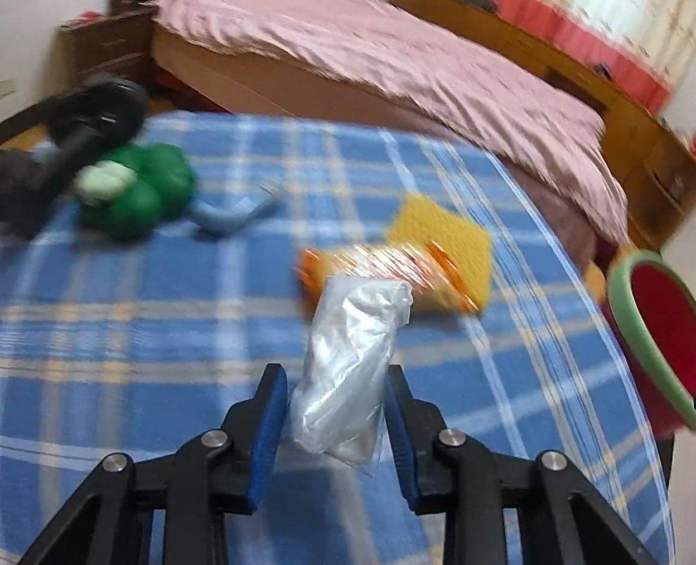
which nearer the spot at column 104, row 125 vs the spot at column 327, row 487:
spot at column 327, row 487
closest to lens, the spot at column 381, row 519 or the spot at column 406, row 217:
spot at column 381, row 519
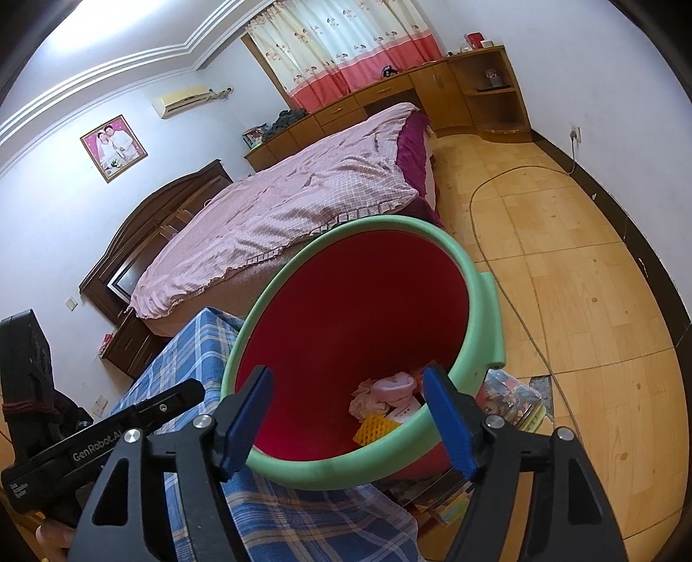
which nearer the spot at column 221, row 315 vs the spot at column 170, row 243:
spot at column 221, row 315
closest to lens, the spot at column 290, row 192 or the spot at column 421, row 108:
spot at column 290, row 192
